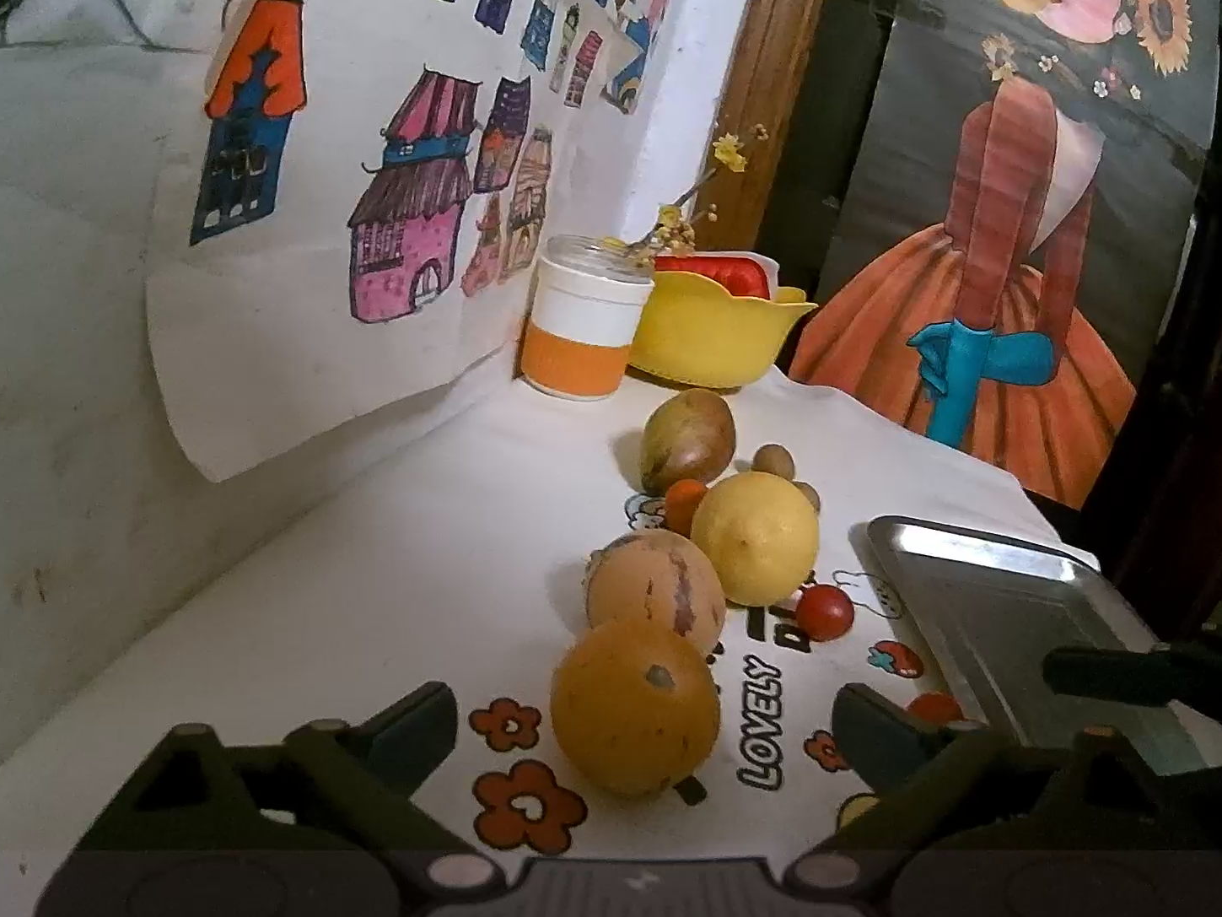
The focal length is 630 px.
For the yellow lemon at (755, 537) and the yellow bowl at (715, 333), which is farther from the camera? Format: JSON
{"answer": "yellow bowl"}
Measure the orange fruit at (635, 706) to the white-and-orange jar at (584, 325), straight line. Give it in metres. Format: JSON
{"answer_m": 0.323}
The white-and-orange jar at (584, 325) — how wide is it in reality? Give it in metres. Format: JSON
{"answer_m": 0.079}
